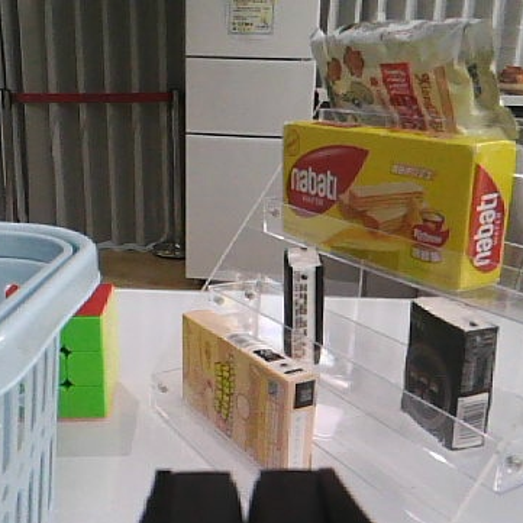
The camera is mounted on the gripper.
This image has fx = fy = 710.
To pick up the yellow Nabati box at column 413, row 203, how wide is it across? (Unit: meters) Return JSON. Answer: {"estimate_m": 0.092}
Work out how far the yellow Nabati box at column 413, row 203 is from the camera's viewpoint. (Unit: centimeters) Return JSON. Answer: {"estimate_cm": 46.0}
